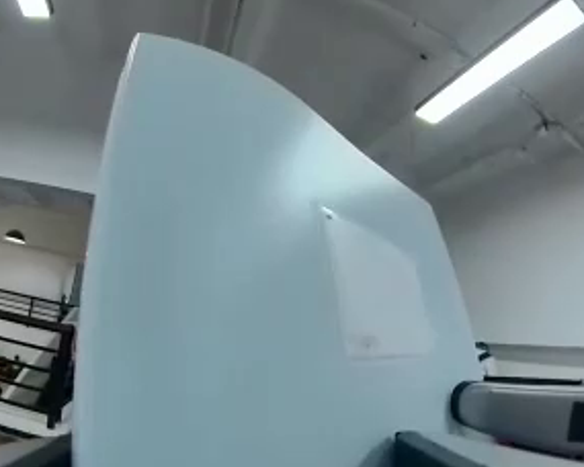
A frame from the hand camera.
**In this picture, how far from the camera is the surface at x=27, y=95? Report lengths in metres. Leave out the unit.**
2.41

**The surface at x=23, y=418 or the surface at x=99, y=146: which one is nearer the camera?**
surface at x=23, y=418

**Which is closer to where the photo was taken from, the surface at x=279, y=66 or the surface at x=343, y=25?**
surface at x=343, y=25

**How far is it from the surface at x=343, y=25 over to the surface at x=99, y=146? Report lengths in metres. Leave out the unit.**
2.35

